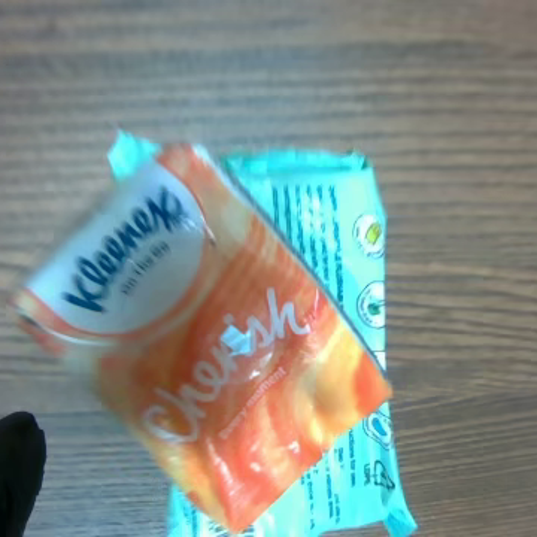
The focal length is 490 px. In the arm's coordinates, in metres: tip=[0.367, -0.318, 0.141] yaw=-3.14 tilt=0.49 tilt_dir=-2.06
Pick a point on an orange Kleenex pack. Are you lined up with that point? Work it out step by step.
Orange Kleenex pack: pixel (175, 300)
Spot straight below the gripper: (277, 421)
Error right in the picture ≈ -0.022 m
Error up in the picture ≈ 0.027 m
Picture right, in the arm's axes = (cos(yaw), sin(yaw)) = (cos(-3.14), sin(-3.14)) = (-1.000, -0.002)
Picture up, in the arm's axes = (-sin(yaw), cos(yaw)) = (0.002, -1.000)
Move = error right * picture right + error up * picture up = -0.022 * (-1.000, -0.002) + 0.027 * (0.002, -1.000) = (0.022, -0.027) m
Goal = tip + move = (0.367, -0.318) + (0.022, -0.027) = (0.389, -0.345) m
Length of the move = sqrt(0.022^2 + (-0.027)^2) = 0.035 m
Lined up (within 0.02 m)? 0.035 >= 0.02, so no
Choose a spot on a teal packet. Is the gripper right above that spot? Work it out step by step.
Teal packet: pixel (311, 187)
Spot straight below the gripper: (277, 421)
Error right in the picture ≈ 0.013 m
Error up in the picture ≈ 0.054 m
Picture right, in the arm's axes = (cos(yaw), sin(yaw)) = (cos(-3.14), sin(-3.14)) = (-1.000, -0.002)
Picture up, in the arm's axes = (-sin(yaw), cos(yaw)) = (0.002, -1.000)
Move = error right * picture right + error up * picture up = 0.013 * (-1.000, -0.002) + 0.054 * (0.002, -1.000) = (-0.013, -0.054) m
Goal = tip + move = (0.367, -0.318) + (-0.013, -0.054) = (0.354, -0.372) m
Length of the move = sqrt((-0.013)^2 + (-0.054)^2) = 0.056 m
Lined up (within 0.02 m)? 0.056 >= 0.02, so no
